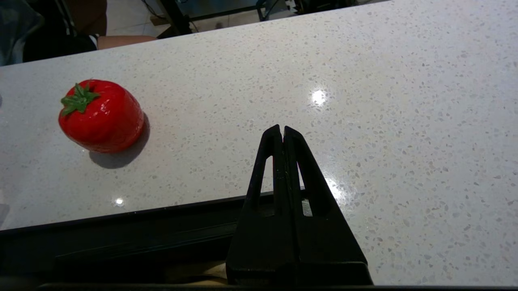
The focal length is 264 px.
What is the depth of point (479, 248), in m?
0.194
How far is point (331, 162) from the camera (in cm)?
24.4
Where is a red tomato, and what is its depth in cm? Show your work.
Position in the image: (101, 115)
Endpoints: (82, 145), (121, 86)
Size in pixels = sqrt((121 - 82)^2 + (145 - 86)^2) = 71 px
Actual size: about 7.1 cm
Distance from the camera = focal length * actual size / size in pixels = 264 * 7.1 / 71 = 26.4 cm
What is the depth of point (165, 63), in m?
0.343
